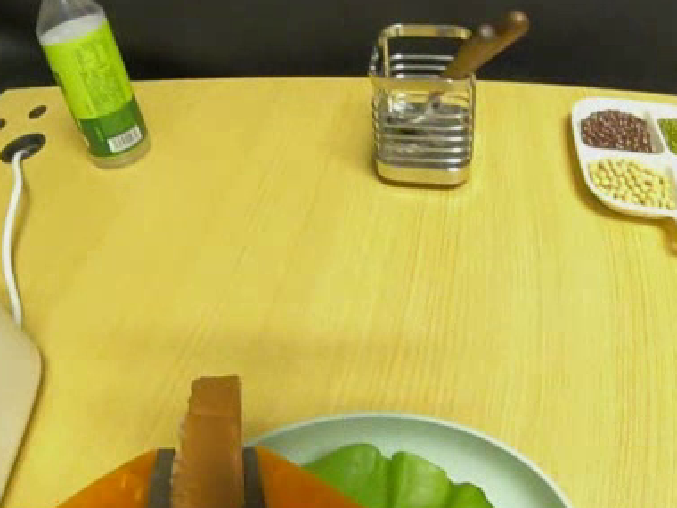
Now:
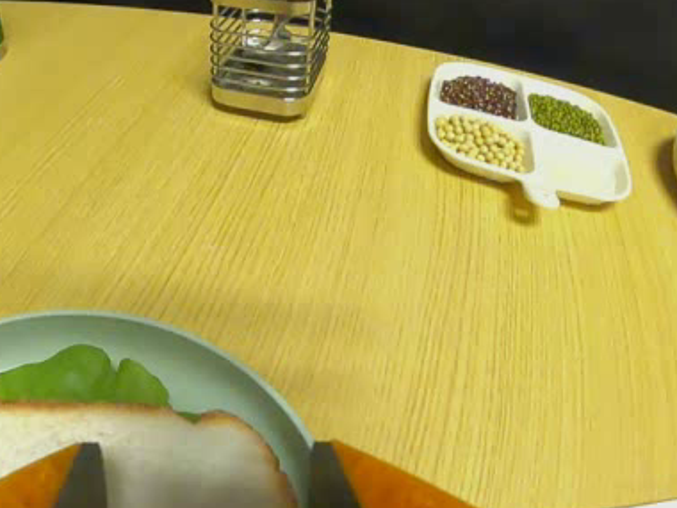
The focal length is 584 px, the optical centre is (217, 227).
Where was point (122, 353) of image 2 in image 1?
[392, 445]
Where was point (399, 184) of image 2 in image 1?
[569, 237]
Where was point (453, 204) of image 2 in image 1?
[619, 248]
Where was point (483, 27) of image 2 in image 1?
[598, 51]
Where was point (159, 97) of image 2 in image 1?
[324, 177]
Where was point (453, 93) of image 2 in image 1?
[593, 133]
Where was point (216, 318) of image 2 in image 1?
[448, 396]
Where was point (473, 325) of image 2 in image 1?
[658, 367]
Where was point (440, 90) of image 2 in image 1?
[581, 131]
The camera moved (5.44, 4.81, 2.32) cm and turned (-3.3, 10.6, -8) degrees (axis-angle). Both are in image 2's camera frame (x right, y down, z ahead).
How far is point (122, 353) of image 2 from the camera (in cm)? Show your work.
Same point in image 1: (392, 445)
Lens distortion: too large to triangulate
Estimated depth ≈ 24.0 cm
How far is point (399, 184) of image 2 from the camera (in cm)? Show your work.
Same point in image 1: (569, 237)
Lens distortion: too large to triangulate
Estimated depth ≈ 36.3 cm
